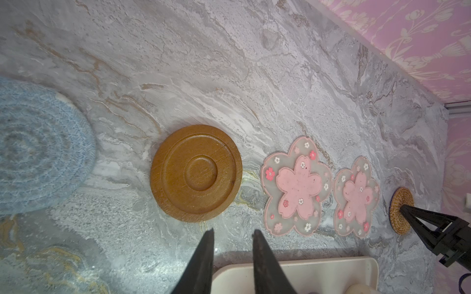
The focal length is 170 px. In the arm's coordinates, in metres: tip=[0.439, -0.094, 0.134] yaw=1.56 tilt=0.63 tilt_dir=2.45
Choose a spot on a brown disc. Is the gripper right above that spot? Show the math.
Brown disc: pixel (196, 173)
Going straight down, the gripper lands at: (192, 191)
Offset right in the image ≈ 0.006 m
Offset up in the image ≈ 0.019 m
Image right, in the arm's axes = (cos(yaw), sin(yaw)) = (cos(1.56), sin(1.56)) = (0.011, 1.000)
Image up, in the arm's axes = (-sin(yaw), cos(yaw)) = (-1.000, 0.011)
Move = offset right * image right + offset up * image up = 0.006 * (0.011, 1.000) + 0.019 * (-1.000, 0.011) = (-0.019, 0.006) m
New position = tip + move = (0.439, -0.094) + (-0.019, 0.006) = (0.420, -0.088) m
Length of the move = sqrt((-0.019)^2 + 0.006^2) = 0.01992 m
Lined up (within 0.02 m)? 0.01992 < 0.02, so yes
